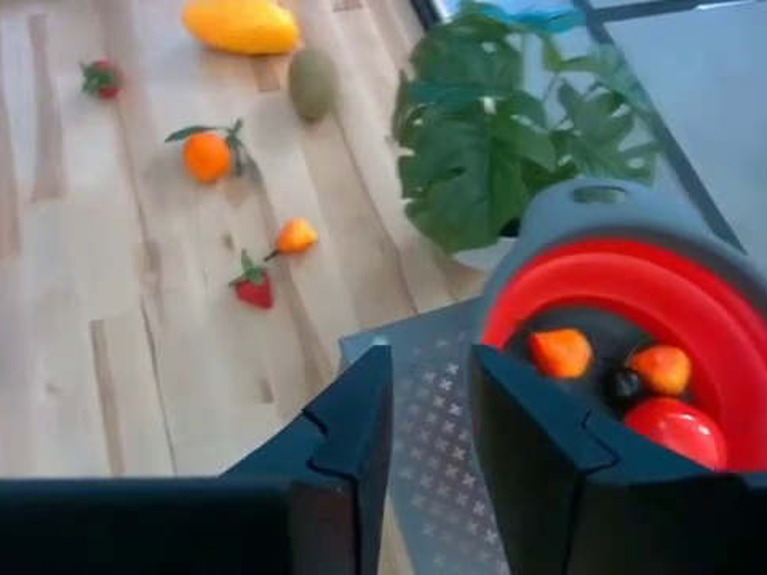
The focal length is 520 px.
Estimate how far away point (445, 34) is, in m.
0.356
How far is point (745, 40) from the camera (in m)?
2.079
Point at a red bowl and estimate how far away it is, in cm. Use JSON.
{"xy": [623, 277], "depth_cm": 31.2}
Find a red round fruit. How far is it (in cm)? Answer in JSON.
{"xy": [670, 422], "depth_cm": 28.3}
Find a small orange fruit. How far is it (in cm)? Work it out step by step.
Position in the image: (563, 353)
Opposite edges: (532, 353), (592, 353)
Apparent size = 592 - 532 = 60 px
Real size: about 3.5 cm
Distance from the camera = focal length * real size / apparent size = 520 * 3.5 / 60 = 30.3 cm
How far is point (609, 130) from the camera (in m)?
0.338
